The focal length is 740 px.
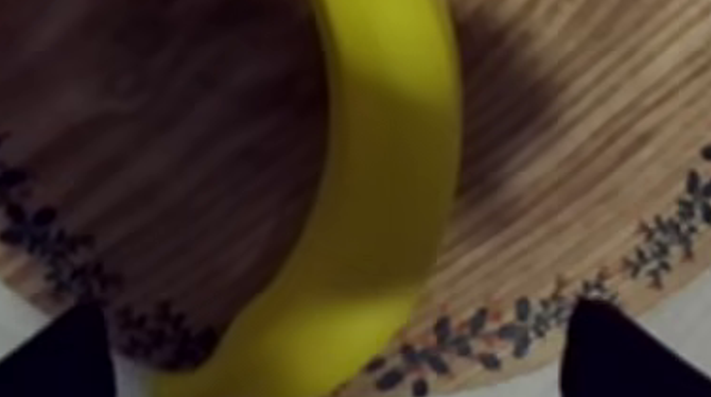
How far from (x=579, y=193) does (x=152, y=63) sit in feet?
0.391

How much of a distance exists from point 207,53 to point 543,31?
86mm

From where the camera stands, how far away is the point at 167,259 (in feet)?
0.629

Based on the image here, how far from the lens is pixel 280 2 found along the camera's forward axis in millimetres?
175

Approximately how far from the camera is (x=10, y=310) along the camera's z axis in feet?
0.659

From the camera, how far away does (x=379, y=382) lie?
209 millimetres

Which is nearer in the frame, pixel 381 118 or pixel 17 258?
pixel 381 118

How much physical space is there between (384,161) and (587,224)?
75mm

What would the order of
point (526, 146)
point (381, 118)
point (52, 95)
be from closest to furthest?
point (381, 118)
point (52, 95)
point (526, 146)

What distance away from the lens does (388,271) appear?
0.163 metres

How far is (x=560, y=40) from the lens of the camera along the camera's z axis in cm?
18.4

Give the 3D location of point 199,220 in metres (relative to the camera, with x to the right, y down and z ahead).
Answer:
(-0.041, 0.006, 0.190)

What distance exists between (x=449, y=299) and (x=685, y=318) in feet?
0.299

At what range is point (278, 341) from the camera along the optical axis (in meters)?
0.173

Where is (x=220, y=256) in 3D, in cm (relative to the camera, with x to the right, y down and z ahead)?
(-3.6, 1.5, 19.4)

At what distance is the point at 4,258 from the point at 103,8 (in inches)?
2.88

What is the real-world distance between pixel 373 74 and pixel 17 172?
9.8 centimetres

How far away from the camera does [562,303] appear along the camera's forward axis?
20.6 cm

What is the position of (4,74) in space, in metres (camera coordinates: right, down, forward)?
(-0.089, -0.031, 0.169)

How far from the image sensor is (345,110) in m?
0.155

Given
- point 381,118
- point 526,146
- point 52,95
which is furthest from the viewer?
point 526,146

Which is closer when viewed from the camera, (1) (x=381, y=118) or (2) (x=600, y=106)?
(1) (x=381, y=118)
